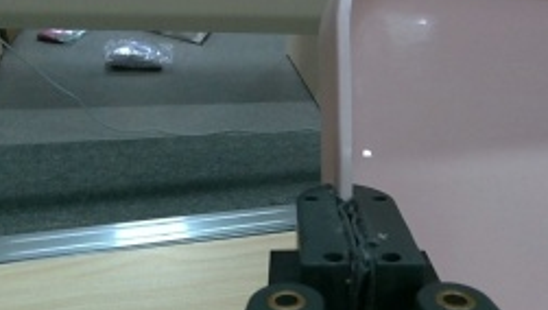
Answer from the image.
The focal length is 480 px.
<question>Looking at this photo, would you say point (230, 151) is nearer to the camera than point (225, 243)?
A) Yes
B) No</question>
<answer>B)</answer>
<question>Looking at this photo, would you say point (171, 108) is nearer to the camera than point (468, 127)?
A) No
B) Yes</question>
<answer>A)</answer>
<question>Looking at this photo, would you say point (29, 129) is nearer to the camera than point (247, 73)?
A) No
B) Yes</question>
<answer>B)</answer>
<question>How far is point (84, 51) from me, looking through this camera?
A) 0.3 m
B) 2.0 m
C) 0.5 m
D) 1.0 m</question>
<answer>B)</answer>
<question>Work out how far point (225, 243) is from point (171, 108).
A) 1.4 m
B) 3.1 m</question>
<answer>A)</answer>
